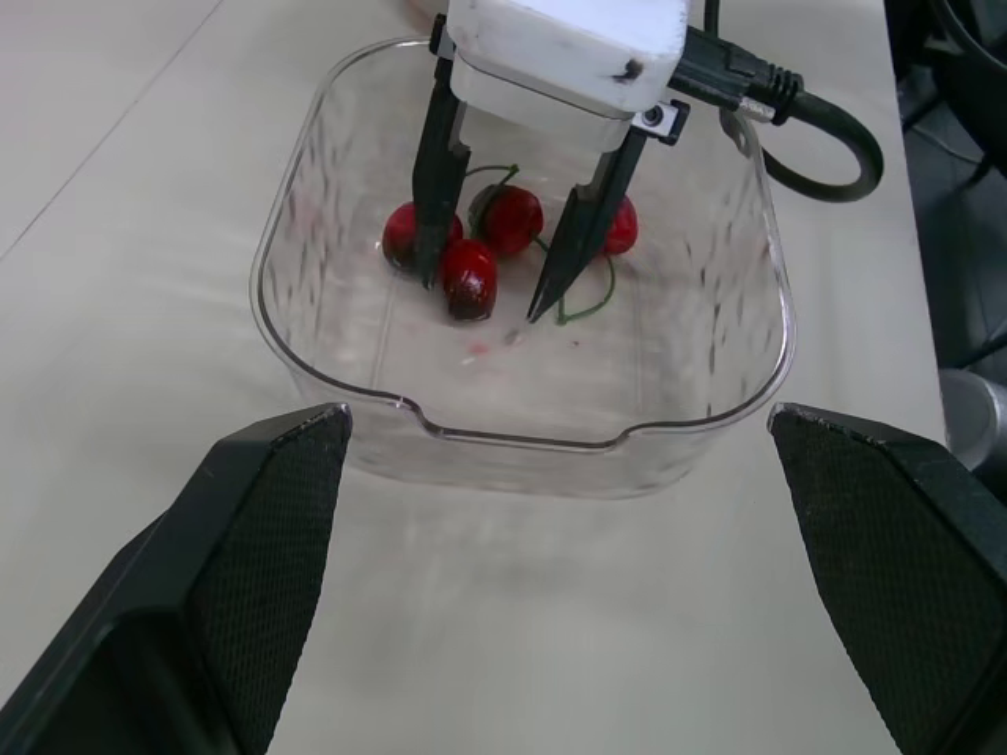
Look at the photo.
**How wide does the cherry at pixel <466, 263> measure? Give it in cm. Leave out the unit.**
2.0

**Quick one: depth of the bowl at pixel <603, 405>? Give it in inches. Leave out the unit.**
9.5

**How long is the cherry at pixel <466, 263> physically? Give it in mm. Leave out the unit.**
31

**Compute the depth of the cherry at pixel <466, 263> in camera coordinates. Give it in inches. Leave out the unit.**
9.2

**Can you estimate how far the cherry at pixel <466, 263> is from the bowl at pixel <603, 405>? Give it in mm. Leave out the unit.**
76

